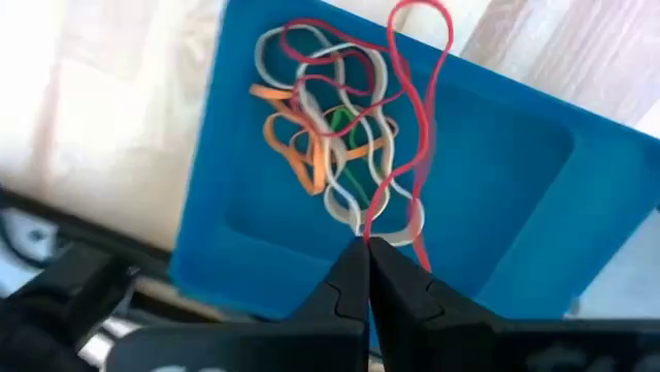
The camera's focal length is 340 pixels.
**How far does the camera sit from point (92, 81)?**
~22.4 centimeters

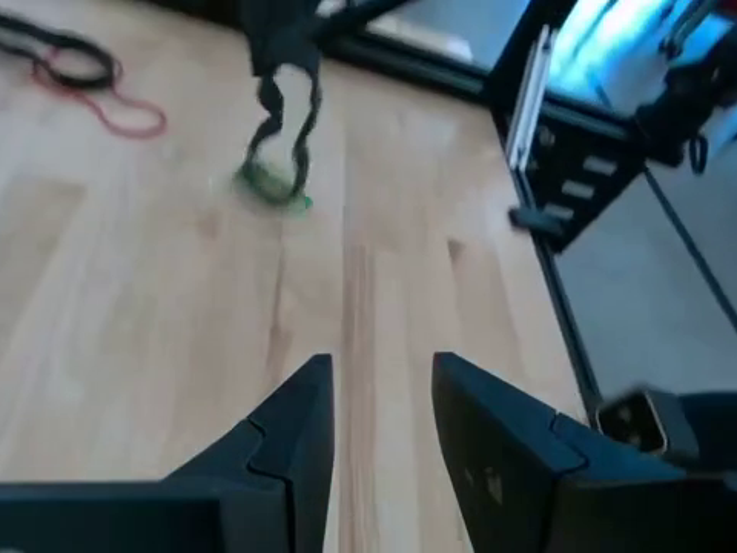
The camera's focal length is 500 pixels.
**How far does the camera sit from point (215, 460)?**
~6.1 centimeters

